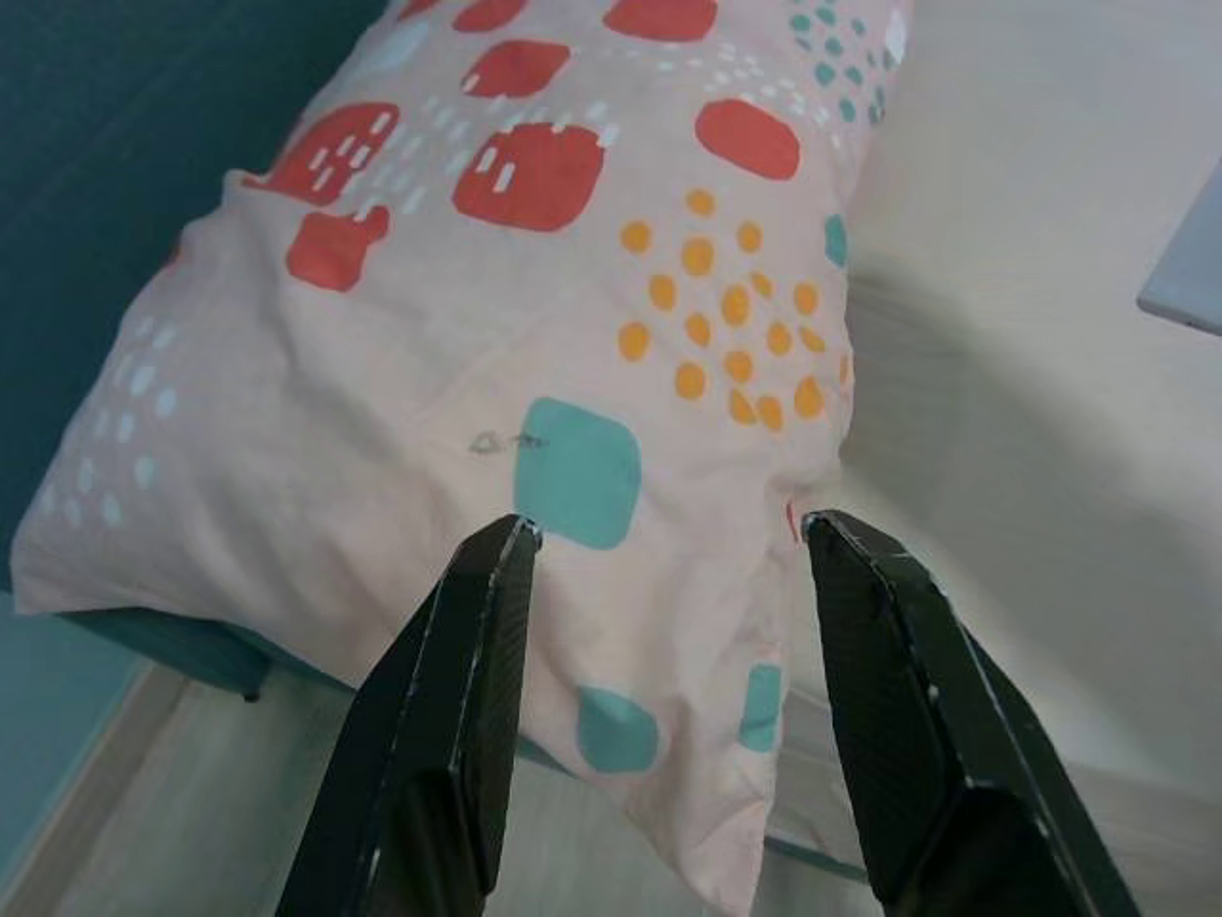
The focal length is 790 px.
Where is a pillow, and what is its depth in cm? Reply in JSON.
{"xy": [575, 362], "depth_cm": 29.8}
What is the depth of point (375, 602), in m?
0.29
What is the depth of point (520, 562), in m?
0.10
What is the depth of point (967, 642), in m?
0.08
